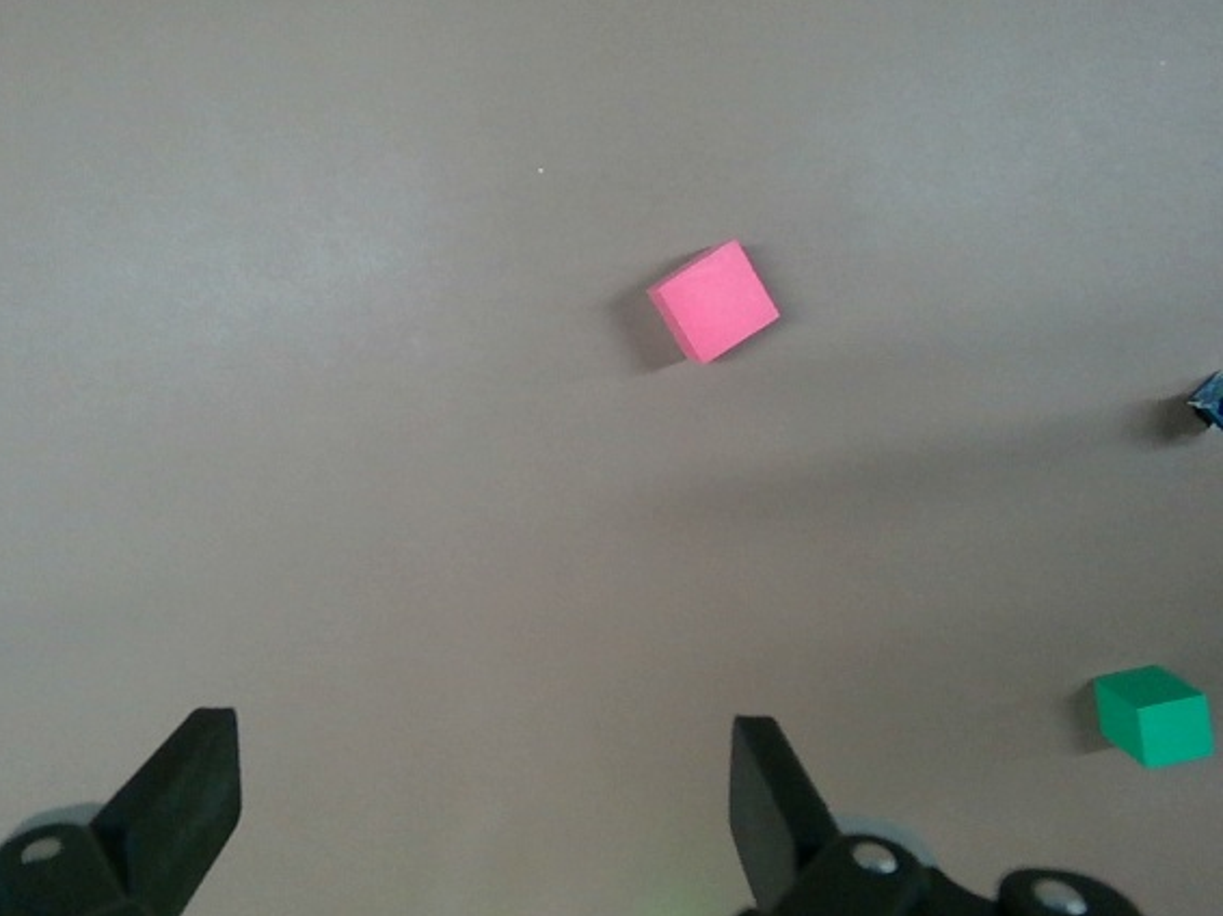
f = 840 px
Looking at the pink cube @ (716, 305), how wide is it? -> Roughly 6.5 cm.
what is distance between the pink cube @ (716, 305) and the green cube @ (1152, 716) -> Roughly 44.2 cm.
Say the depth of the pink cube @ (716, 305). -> Roughly 54.4 cm.
